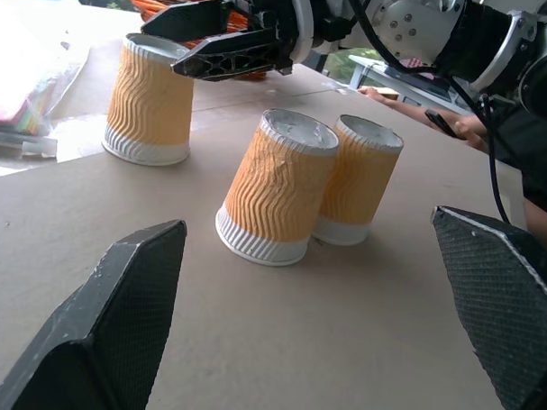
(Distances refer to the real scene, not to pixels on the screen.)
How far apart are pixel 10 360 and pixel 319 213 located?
0.205 metres

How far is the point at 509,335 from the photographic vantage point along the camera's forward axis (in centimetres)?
6.8

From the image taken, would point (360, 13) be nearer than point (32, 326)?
No

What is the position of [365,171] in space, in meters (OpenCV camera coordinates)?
(0.066, -0.024, 0.256)

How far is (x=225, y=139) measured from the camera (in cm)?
35.5

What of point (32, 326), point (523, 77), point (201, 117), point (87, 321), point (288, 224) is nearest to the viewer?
point (87, 321)

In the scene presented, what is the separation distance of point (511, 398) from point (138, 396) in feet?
0.236

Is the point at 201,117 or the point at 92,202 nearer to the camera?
the point at 92,202

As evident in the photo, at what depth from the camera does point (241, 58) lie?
23.6 centimetres

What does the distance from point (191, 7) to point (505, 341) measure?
11.90 inches

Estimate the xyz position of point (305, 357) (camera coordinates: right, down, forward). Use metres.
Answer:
(0.016, 0.079, 0.182)

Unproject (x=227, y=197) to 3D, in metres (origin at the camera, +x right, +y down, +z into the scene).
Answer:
(-0.031, -0.005, 0.244)

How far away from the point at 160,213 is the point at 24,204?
7.8cm

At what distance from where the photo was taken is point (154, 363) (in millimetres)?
75

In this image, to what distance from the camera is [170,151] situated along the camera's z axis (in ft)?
0.930

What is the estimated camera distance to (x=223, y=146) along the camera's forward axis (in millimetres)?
341

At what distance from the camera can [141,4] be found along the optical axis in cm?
43.5

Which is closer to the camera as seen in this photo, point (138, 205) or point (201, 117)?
point (138, 205)

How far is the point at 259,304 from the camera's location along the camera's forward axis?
0.203 m

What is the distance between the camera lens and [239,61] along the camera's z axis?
23.8 centimetres

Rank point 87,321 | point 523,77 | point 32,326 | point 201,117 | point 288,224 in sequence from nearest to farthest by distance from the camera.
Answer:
point 87,321 → point 32,326 → point 288,224 → point 523,77 → point 201,117

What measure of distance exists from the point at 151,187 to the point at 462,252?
8.64 inches

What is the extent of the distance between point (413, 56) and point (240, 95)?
0.245m
